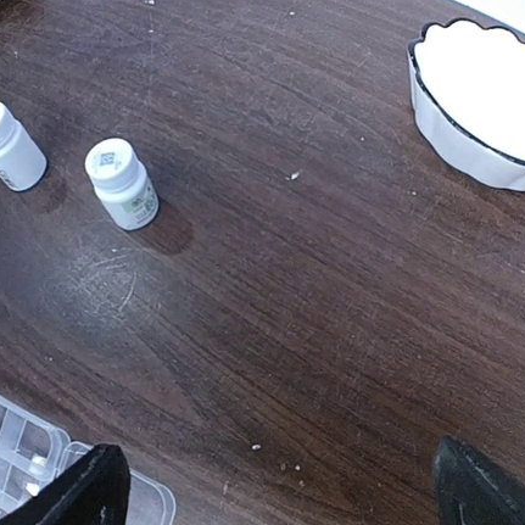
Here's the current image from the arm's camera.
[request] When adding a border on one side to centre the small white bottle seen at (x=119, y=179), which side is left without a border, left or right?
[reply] Right.
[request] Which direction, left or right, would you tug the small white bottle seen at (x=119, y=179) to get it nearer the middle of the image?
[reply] Right.
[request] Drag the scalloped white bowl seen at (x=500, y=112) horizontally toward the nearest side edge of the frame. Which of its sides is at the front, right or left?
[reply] Right.
